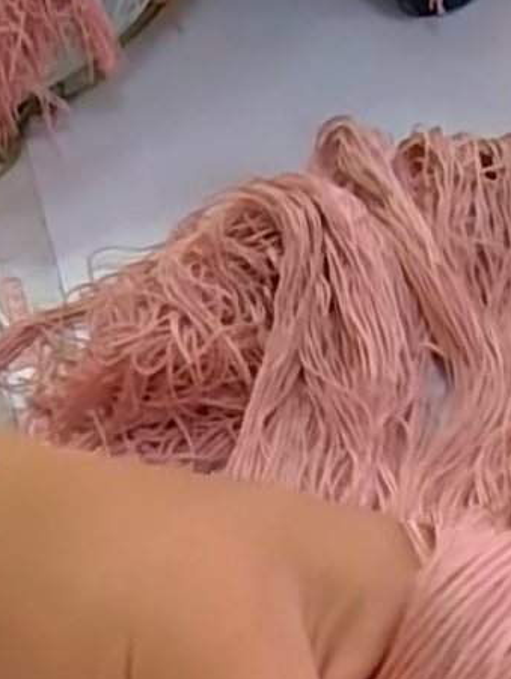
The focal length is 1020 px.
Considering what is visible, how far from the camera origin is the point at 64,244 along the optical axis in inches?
17.55

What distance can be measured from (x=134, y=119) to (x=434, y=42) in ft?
0.536

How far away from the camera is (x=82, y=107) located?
19.07 inches

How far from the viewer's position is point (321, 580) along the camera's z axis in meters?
0.167

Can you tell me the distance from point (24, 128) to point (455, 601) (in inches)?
14.72

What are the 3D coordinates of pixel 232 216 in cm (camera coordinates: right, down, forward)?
(-0.9, -4.8, 39.1)

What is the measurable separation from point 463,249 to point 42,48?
204 mm

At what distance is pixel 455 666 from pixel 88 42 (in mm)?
363

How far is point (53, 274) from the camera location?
0.436 meters

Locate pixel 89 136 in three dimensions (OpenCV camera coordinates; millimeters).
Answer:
(-80, -98, 481)

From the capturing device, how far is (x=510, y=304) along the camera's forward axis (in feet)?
1.313

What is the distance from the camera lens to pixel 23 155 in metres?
0.468

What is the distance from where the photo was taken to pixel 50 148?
0.474 metres

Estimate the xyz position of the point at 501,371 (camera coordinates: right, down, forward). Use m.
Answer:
(0.092, 0.011, 0.387)

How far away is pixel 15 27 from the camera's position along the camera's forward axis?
426 mm

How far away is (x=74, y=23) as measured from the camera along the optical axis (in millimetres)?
442
